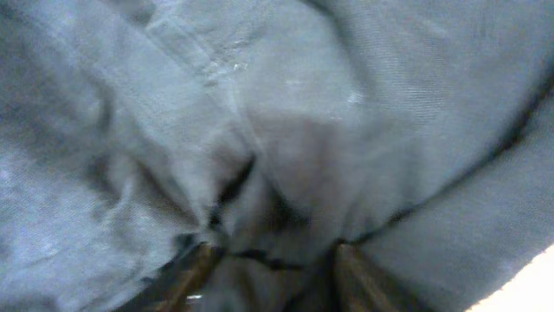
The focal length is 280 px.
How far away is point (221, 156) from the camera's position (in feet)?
0.376

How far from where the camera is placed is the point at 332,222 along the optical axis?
10.3 centimetres

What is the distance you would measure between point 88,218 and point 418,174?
134 millimetres

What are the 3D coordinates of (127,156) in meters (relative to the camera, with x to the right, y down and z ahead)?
(-0.065, 0.001, 0.124)

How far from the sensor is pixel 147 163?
12.2 cm

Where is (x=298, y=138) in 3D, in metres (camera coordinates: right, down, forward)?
(0.009, -0.006, 0.110)

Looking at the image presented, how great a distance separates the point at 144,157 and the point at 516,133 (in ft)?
0.487

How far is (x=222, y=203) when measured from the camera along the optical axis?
11.1 centimetres

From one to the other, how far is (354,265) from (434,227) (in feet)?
0.112

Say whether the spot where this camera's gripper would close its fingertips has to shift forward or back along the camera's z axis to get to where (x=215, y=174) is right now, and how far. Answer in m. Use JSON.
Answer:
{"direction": "forward", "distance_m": 0.019}

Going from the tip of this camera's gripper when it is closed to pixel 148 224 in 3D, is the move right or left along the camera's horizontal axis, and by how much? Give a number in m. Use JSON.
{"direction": "left", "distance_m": 0.051}

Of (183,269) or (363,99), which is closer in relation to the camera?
(183,269)

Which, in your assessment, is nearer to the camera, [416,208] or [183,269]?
[183,269]

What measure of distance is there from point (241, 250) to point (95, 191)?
0.070m

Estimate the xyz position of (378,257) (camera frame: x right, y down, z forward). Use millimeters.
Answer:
(37, 36, 99)

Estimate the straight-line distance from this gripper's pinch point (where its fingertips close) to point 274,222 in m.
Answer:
0.015

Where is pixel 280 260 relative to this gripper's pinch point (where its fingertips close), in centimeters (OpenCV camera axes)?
(0.3, 0.5, 1.0)

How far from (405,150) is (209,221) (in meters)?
0.080

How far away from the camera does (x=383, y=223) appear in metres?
0.102

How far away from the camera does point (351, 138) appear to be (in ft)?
0.355

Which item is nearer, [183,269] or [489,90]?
[183,269]

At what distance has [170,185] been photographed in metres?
0.118

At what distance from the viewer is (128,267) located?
0.114 metres

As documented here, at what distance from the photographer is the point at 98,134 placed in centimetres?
12.8

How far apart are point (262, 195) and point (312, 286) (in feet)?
0.125
